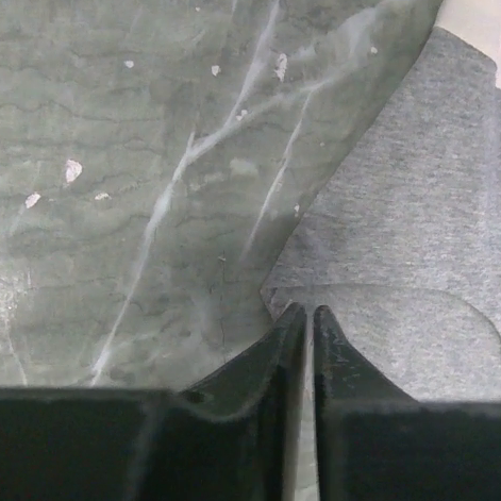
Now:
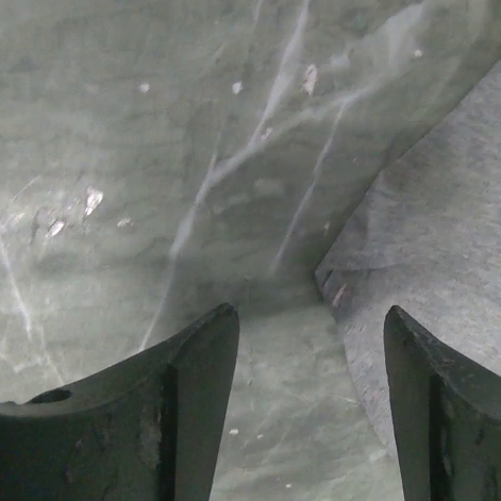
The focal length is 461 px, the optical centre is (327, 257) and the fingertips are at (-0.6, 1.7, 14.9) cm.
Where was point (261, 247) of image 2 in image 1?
[235, 227]
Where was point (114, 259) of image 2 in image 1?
[89, 235]
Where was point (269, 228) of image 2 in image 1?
[243, 207]
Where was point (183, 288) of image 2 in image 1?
[157, 269]
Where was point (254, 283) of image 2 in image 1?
[228, 264]
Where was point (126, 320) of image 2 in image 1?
[97, 303]
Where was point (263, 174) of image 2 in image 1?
[238, 154]
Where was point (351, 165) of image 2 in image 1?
[318, 149]
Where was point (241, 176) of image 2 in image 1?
[218, 154]
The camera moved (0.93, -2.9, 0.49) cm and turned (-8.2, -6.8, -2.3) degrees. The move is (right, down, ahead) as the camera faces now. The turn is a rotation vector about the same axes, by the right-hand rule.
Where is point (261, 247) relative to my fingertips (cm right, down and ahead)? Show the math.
Match in image 1: (235, 227)
Lens distortion: small
Without the rotation = (235, 227) rotated by (8.2, 6.8, 2.3) degrees = (292, 158)
Parallax in y = 158 - 247 = -89 px
Pixels from centre = 158 - 257 = -99 px
Depth = (focal length × move down - pixels from centre × move ahead) / parallax = (461 × (-2.9) - (-99) × 0.49) / (-89) = (-1336.9 - (-48.51)) / (-89) = -1288.39 / (-89) = 14.5 cm
Right of the camera = (x - centre x) × depth / focal length = (261 - 327) × 14.5 / 461 = -2.1 cm
Down from the camera = (y - centre y) × depth / focal length = (247 - 257) × 14.5 / 461 = -0.3 cm
Offset = (right, down, depth) - fingertips = (-2.1, -0.3, 14.5) - (-0.6, 1.7, 14.9) = (-1.5, -2.0, -0.4) cm
Between the fingers? maybe
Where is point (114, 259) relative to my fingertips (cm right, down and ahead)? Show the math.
Match in image 1: (89, 235)
Lens distortion: small
Without the rotation = (89, 235) rotated by (8.2, 6.8, 2.3) degrees = (153, 163)
Parallax in y = 163 - 259 = -96 px
Pixels from centre = 163 - 257 = -94 px
Depth = (focal length × move down - pixels from centre × move ahead) / parallax = (461 × (-2.9) - (-94) × 0.49) / (-96) = (-1336.9 - (-46.06)) / (-96) = -1290.84 / (-96) = 13.4 cm
Right of the camera = (x - centre x) × depth / focal length = (114 - 327) × 13.4 / 461 = -6.2 cm
Down from the camera = (y - centre y) × depth / focal length = (259 - 257) × 13.4 / 461 = 0.1 cm
Offset = (right, down, depth) - fingertips = (-6.2, 0.1, 13.4) - (-0.6, 1.7, 14.9) = (-5.6, -1.6, -1.5) cm
Between the fingers? no
